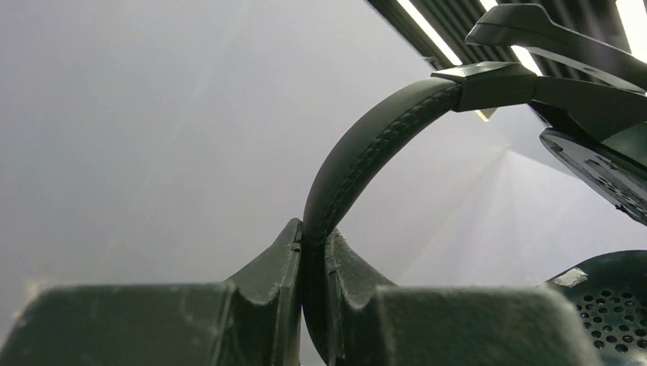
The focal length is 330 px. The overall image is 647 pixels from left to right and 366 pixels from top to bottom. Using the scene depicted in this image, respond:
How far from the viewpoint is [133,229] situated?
0.680 metres

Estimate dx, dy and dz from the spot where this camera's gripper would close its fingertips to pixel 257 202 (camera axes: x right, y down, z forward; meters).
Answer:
(-0.138, 0.020, 0.622)

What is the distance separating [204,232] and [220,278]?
14.5 centimetres

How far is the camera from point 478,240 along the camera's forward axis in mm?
945

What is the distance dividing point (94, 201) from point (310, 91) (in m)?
0.481

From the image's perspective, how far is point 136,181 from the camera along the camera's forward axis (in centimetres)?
64.3

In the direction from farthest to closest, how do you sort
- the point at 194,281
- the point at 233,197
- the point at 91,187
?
the point at 194,281 → the point at 233,197 → the point at 91,187

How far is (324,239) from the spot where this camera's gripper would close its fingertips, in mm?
41

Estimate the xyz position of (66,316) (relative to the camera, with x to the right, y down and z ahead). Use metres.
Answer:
(-0.024, 0.013, 0.032)

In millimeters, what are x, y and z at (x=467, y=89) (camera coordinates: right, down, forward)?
(47, -30, 103)

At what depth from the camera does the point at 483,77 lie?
10.1 centimetres

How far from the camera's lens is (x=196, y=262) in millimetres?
774

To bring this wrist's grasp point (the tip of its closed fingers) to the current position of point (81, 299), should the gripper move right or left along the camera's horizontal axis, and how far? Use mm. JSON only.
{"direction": "left", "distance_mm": 21}

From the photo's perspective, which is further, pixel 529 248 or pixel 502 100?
pixel 529 248

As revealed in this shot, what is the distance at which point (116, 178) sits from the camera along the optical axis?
2.055ft

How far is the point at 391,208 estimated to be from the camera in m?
0.938

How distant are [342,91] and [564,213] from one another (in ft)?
2.045

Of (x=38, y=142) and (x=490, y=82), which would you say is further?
(x=38, y=142)

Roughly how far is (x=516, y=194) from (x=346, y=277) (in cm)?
99.1

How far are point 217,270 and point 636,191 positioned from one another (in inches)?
31.62

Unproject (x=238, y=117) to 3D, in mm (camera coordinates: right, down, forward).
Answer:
(-161, -139, 672)

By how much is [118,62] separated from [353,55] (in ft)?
1.480

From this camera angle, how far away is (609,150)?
0.108 m

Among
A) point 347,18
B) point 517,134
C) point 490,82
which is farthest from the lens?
point 517,134

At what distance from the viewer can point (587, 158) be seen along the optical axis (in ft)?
0.402

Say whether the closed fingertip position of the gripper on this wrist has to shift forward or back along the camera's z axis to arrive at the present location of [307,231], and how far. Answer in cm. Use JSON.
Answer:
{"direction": "back", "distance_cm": 3.9}
